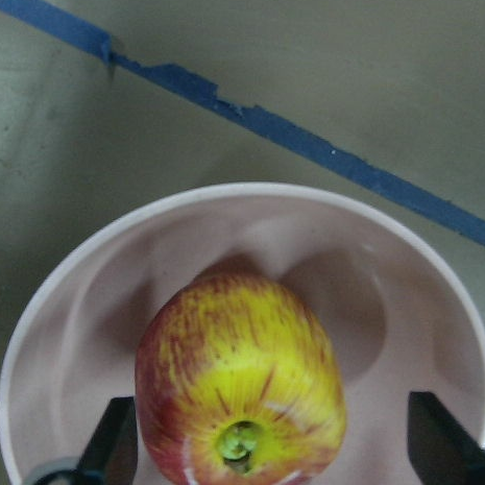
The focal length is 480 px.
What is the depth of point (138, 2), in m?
0.178
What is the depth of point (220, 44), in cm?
18.3
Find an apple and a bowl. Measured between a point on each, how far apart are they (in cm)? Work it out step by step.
Apple: pixel (241, 398), depth ≈ 14.1 cm
Bowl: pixel (398, 315), depth ≈ 18.4 cm
Gap in the image plane ≈ 6.3 cm
Depth gap = 18.4 - 14.1 = 4.3 cm
Total distance = √(gap in the image plane² + depth gap²) = √(6.3² + 4.3²) = 7.6 cm
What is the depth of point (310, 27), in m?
0.183
